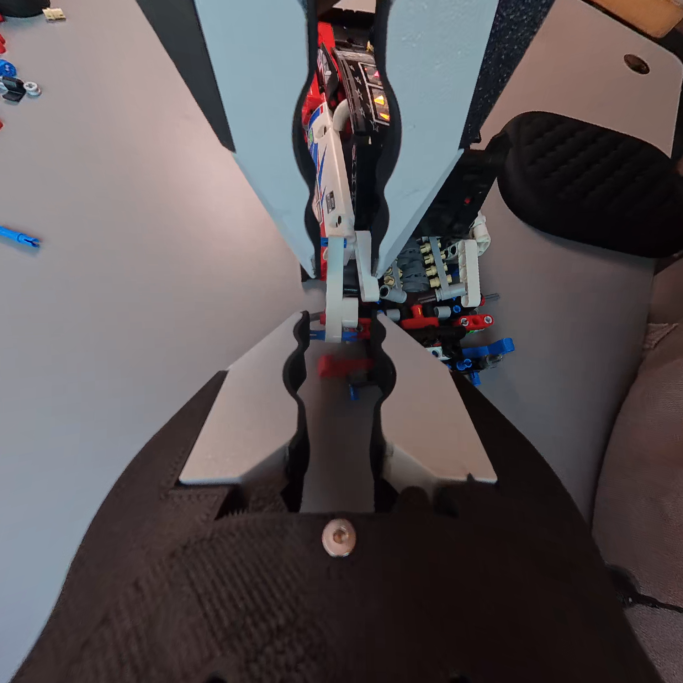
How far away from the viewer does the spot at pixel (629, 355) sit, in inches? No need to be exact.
9 in
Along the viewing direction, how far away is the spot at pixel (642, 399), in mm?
179 mm
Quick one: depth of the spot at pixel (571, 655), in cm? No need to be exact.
4 cm
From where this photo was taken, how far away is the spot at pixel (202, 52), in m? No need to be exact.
0.07 m
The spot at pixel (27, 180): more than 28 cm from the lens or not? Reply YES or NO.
NO
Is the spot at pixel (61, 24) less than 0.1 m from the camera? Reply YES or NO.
NO
